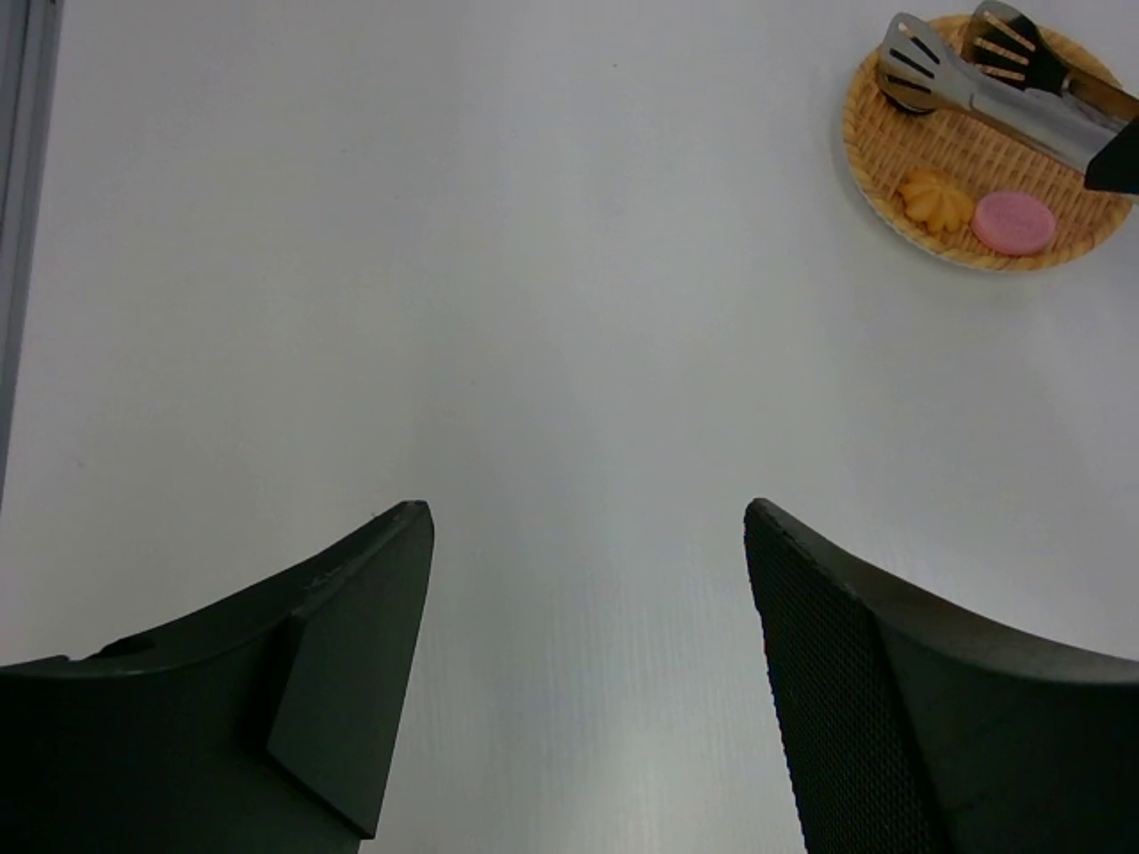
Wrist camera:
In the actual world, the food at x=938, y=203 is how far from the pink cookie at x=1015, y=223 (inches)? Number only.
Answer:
1.8
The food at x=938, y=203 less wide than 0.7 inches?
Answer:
No.
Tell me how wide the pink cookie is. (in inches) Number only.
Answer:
1.7
